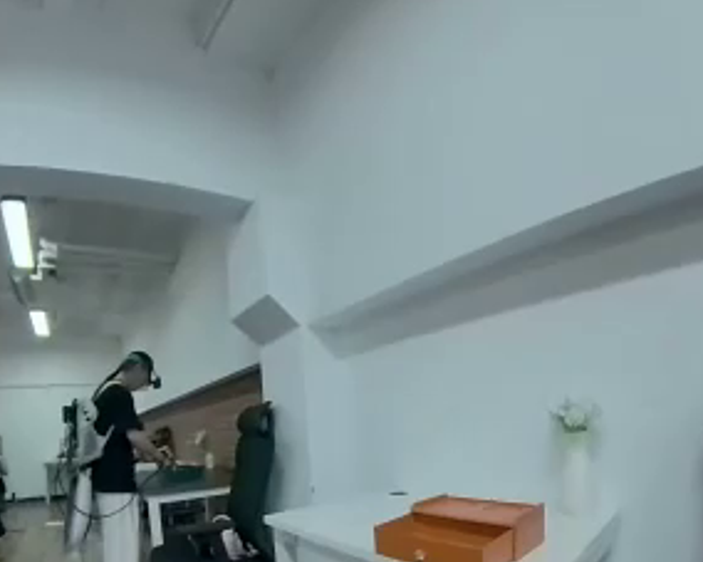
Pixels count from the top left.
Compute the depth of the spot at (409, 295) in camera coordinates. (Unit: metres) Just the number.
1.53
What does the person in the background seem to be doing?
Working with their hands at a table
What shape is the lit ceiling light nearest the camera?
A long, narrow rectangle
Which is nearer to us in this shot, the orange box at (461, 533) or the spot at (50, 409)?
orange box at (461, 533)
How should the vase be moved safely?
Grip it gently around the body and keep it upright so the flowers don't fall out.
